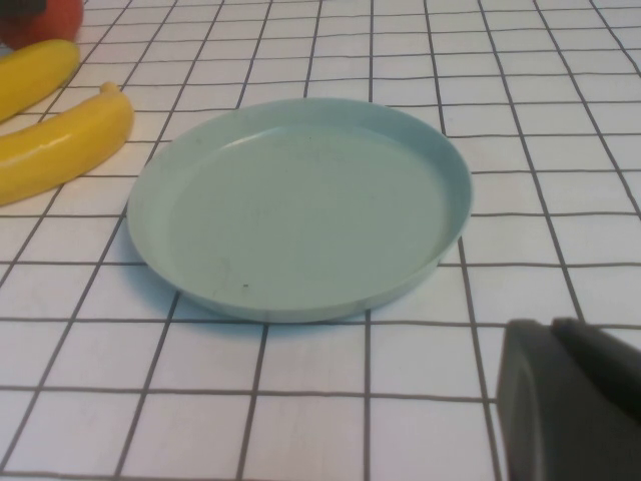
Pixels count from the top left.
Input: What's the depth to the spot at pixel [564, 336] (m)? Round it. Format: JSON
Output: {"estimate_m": 0.11}
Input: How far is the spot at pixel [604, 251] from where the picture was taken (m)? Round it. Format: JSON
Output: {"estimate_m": 0.33}
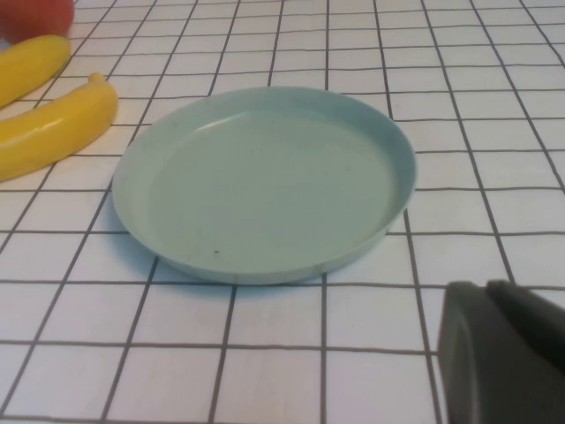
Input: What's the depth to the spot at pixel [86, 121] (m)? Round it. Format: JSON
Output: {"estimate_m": 0.41}
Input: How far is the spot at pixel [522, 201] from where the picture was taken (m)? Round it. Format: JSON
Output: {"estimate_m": 0.35}
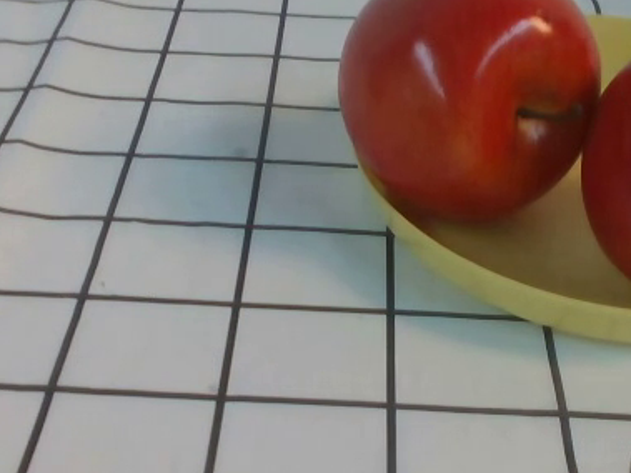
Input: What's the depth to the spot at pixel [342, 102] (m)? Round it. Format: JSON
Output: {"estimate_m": 0.33}
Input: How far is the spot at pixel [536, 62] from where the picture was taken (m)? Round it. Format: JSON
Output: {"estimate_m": 0.30}
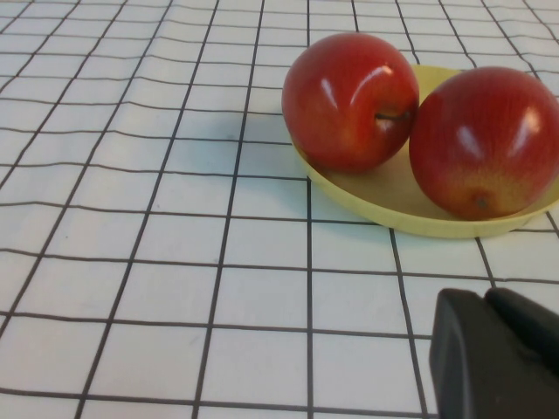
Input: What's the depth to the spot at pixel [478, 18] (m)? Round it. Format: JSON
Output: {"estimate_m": 0.56}
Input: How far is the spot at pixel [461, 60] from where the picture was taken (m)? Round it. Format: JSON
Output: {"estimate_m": 0.48}
